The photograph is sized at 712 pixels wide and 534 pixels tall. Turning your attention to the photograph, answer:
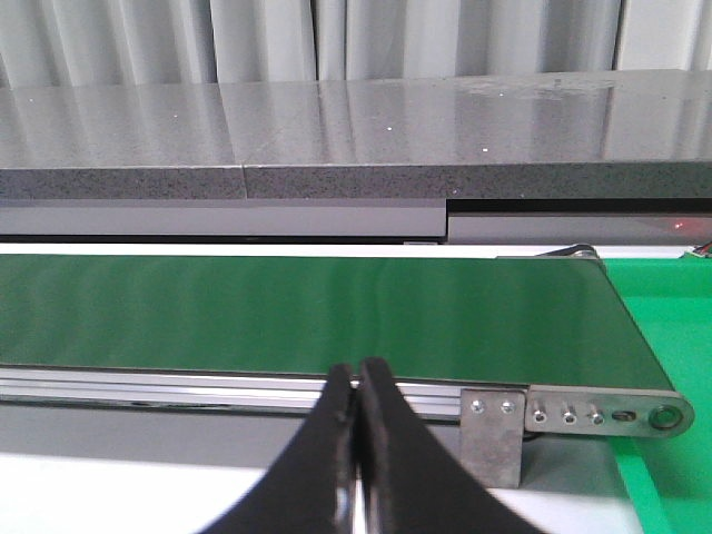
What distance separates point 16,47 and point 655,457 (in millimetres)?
1455

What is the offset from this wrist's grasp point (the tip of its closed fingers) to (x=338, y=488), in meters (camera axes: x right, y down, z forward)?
(-0.005, -0.002, -0.047)

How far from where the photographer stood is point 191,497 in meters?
0.323

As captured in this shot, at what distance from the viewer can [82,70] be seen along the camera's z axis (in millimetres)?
1257

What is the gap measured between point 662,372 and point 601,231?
1.078ft

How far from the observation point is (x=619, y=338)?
323 millimetres

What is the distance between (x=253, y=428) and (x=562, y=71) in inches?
41.26

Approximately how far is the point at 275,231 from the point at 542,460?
39.7 cm

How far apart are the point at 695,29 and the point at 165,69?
1.089 m

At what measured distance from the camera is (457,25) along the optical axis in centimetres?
109.5

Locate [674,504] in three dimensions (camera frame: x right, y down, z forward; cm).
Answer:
(17.5, 13.6, 29.9)

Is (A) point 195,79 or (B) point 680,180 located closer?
(B) point 680,180

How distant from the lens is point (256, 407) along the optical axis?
32.0 cm

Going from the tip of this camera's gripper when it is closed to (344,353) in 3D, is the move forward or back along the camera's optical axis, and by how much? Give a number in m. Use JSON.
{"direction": "forward", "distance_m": 0.207}

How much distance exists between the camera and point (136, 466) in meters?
0.347

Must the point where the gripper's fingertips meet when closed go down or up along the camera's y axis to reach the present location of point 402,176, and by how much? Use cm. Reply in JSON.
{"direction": "up", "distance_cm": 11.4}

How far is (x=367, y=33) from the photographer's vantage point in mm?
1137

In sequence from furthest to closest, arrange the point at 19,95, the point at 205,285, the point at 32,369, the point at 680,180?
the point at 19,95
the point at 680,180
the point at 205,285
the point at 32,369

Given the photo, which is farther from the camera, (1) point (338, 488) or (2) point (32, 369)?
(2) point (32, 369)

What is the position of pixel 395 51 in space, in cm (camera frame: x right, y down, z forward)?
(9.3, -43.6, 118.6)

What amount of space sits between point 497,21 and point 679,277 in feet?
2.720

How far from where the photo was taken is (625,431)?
0.286 m

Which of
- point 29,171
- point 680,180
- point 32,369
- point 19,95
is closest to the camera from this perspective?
point 32,369

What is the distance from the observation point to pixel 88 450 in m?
0.362

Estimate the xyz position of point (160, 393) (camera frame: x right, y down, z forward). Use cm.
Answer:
(-11.2, 8.1, 32.2)

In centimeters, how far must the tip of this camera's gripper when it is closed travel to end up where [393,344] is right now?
21.5
